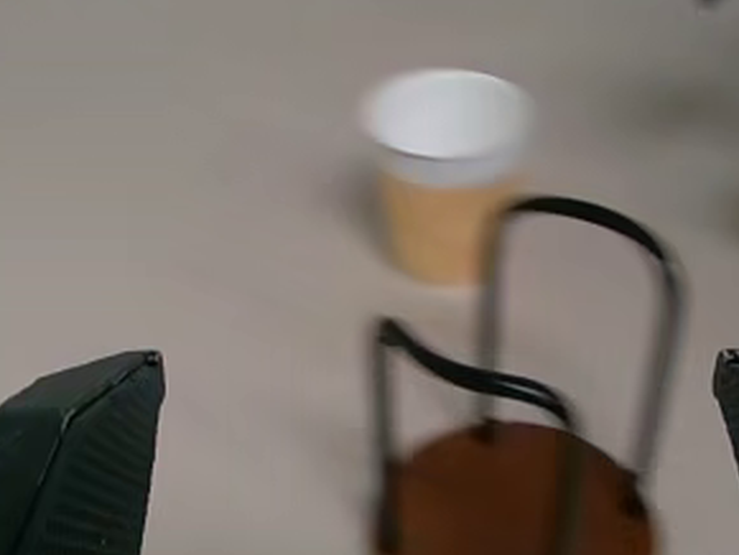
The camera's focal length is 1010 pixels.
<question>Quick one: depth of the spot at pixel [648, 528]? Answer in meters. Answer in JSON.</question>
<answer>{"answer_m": 0.36}</answer>
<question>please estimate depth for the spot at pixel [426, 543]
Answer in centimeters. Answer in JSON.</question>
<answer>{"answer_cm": 36}</answer>
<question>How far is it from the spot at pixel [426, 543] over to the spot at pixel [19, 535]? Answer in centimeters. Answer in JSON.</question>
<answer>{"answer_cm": 30}</answer>
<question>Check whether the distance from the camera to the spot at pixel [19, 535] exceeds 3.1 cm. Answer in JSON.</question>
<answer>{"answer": true}</answer>
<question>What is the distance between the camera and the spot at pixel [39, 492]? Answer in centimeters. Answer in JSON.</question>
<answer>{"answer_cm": 7}</answer>
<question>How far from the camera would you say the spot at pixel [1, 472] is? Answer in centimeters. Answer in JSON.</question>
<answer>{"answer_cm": 7}</answer>
